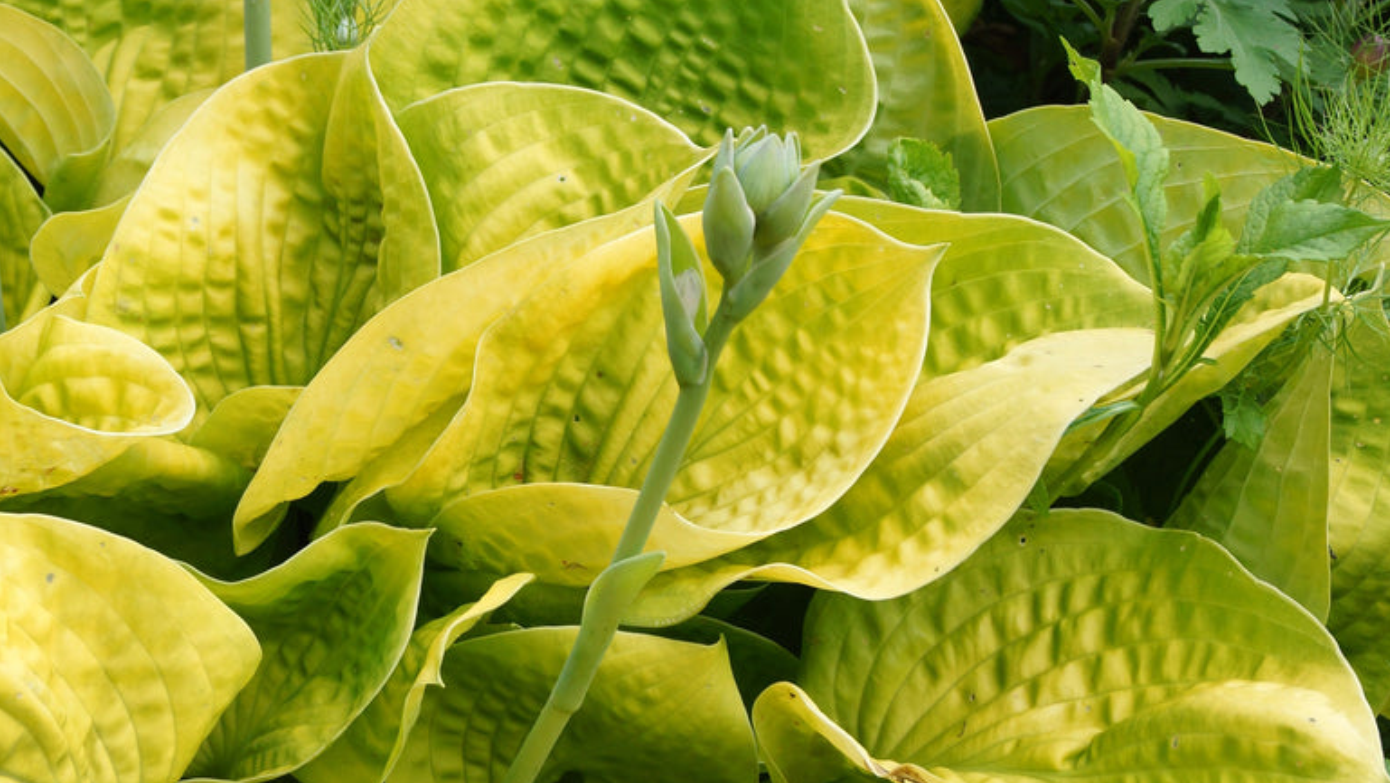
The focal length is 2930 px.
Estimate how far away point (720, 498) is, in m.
0.981
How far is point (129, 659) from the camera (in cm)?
90.8
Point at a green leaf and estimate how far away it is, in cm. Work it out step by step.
Position in the image: (1078, 698)
Edge pixels: (767, 693), (1371, 711)
Size in pixels = √((1371 − 767)² + (711 − 693)²) = 604 px
Real size ≈ 20.1 cm
Distance from the camera = focal length × real size ÷ size in pixels = 2930 × 20.1 ÷ 604 = 97.5 cm
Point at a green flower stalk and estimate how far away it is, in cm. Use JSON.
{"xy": [695, 339], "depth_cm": 77.5}
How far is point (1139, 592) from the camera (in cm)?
99.0
